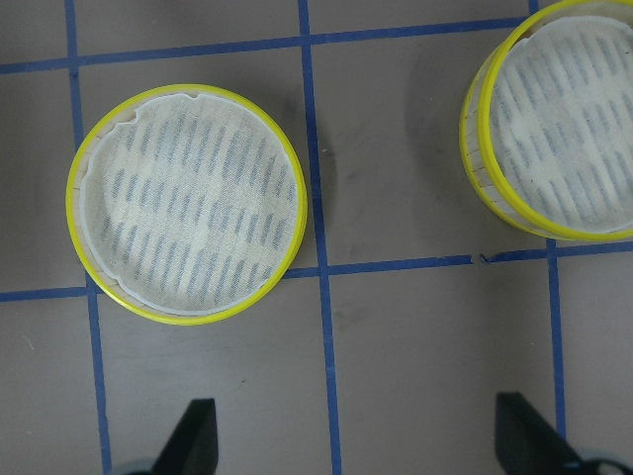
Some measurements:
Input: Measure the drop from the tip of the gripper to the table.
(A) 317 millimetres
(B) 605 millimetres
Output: (A)
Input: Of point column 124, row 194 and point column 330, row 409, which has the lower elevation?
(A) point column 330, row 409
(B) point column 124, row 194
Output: (A)
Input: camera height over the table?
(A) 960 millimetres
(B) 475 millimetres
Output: (B)
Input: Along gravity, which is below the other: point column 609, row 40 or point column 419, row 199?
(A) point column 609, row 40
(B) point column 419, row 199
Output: (B)
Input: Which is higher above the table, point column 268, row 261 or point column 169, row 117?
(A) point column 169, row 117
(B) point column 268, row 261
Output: (A)
